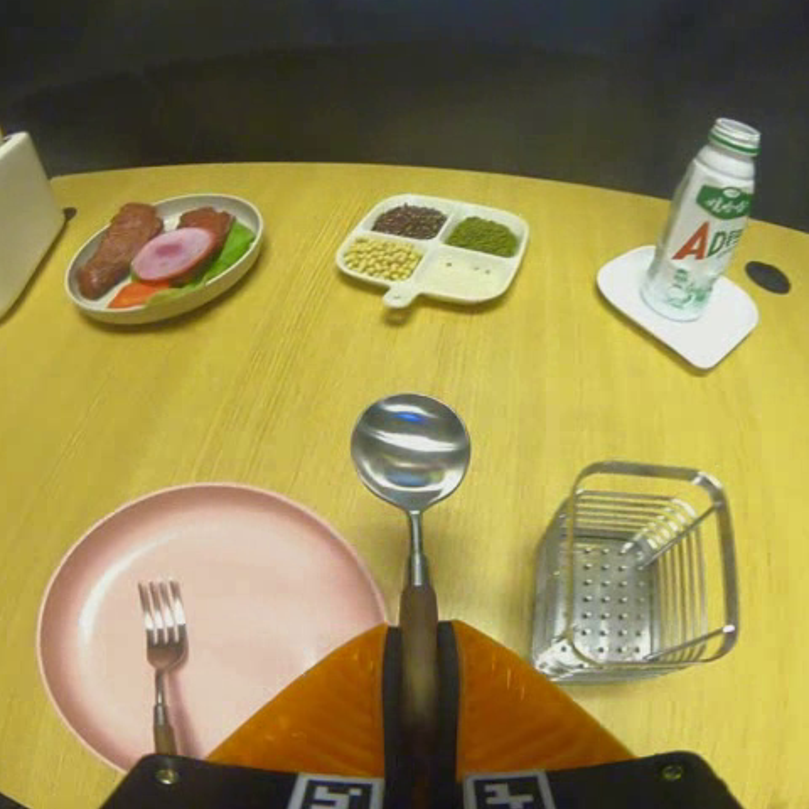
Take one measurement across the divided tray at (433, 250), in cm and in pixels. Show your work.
Physical size ≈ 18.1 cm
Edge pixels: (337, 251), (525, 251)
Size in the image = 525 - 337 = 188 px
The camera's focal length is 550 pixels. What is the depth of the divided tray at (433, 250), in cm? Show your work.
Distance from the camera = focal length * physical size / size in the image = 550 * 18.1 / 188 = 53.0 cm
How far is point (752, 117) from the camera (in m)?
0.492
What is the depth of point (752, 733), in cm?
22.3
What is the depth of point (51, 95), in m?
0.558
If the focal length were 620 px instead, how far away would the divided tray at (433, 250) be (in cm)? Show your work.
Distance from the camera = focal length * physical size / size in the image = 620 * 18.1 / 188 = 59.7 cm
